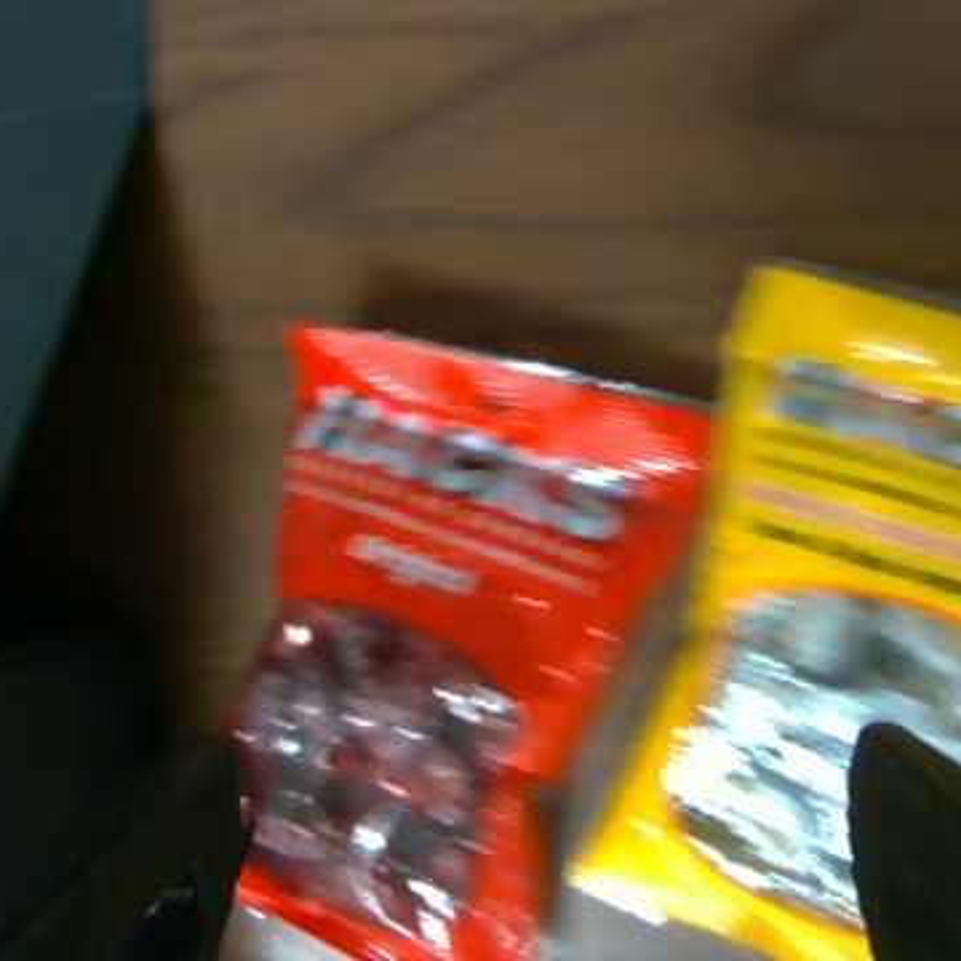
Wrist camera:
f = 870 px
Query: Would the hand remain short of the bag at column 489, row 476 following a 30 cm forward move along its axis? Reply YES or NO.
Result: NO
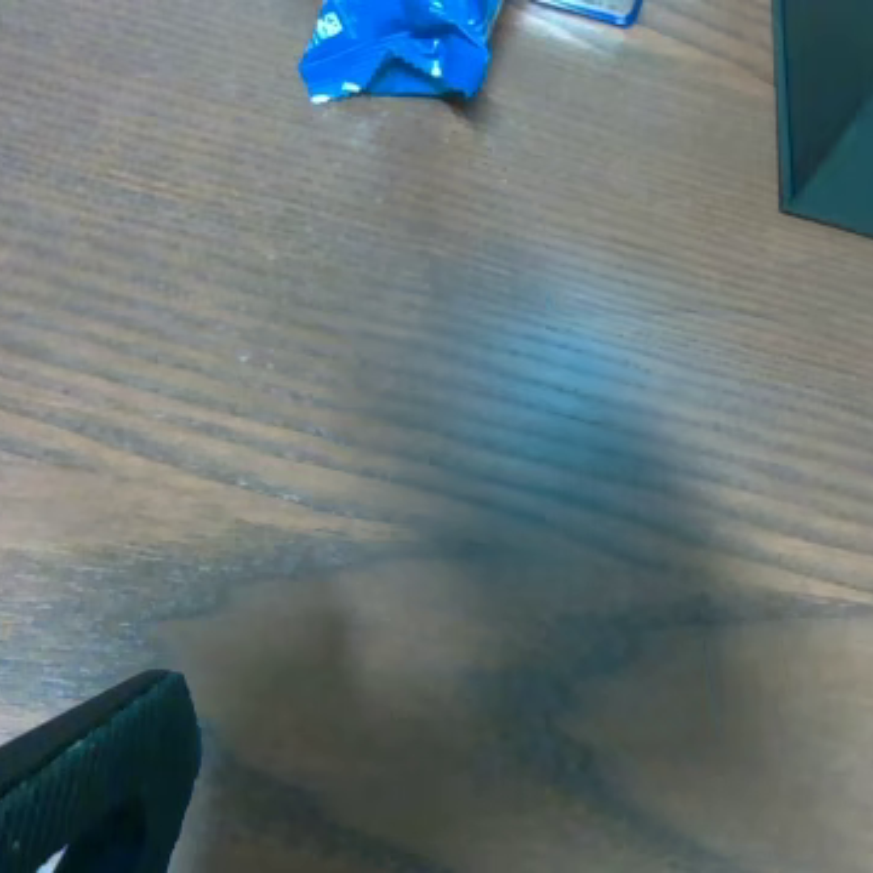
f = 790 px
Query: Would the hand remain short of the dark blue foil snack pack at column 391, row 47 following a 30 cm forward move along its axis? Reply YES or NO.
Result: NO
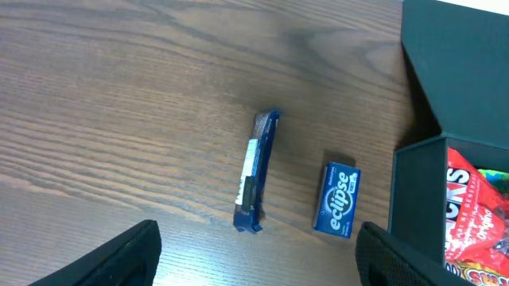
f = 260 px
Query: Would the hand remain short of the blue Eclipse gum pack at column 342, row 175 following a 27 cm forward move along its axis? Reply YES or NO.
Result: NO
